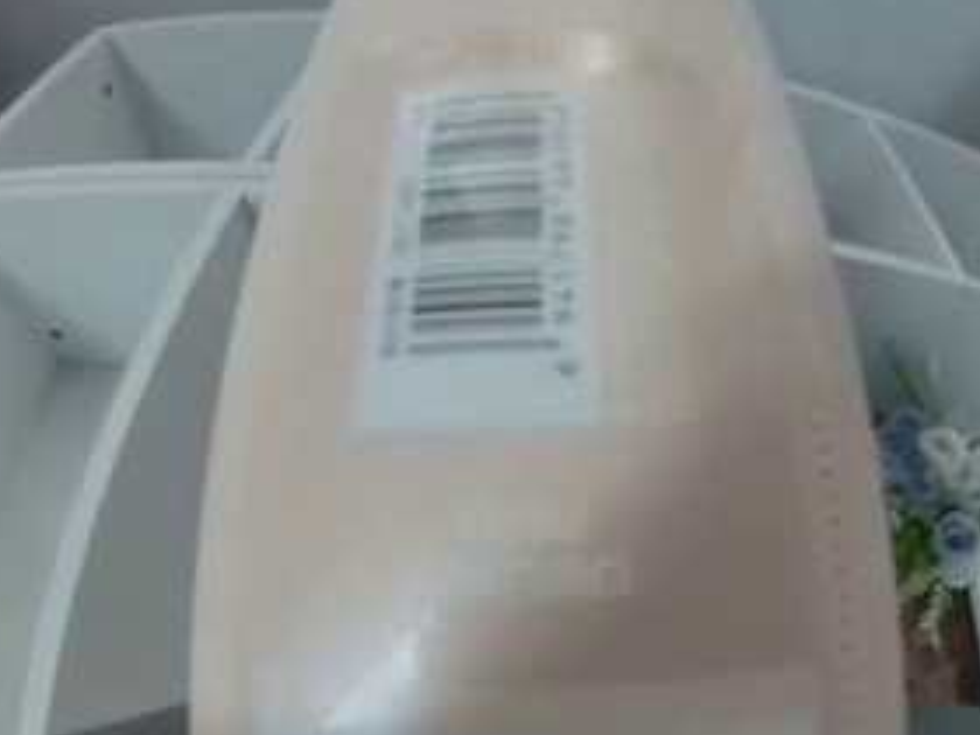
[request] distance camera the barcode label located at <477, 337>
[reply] The camera is 7.3 centimeters from the barcode label located at <477, 337>.
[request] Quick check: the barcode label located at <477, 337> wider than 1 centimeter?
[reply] Yes
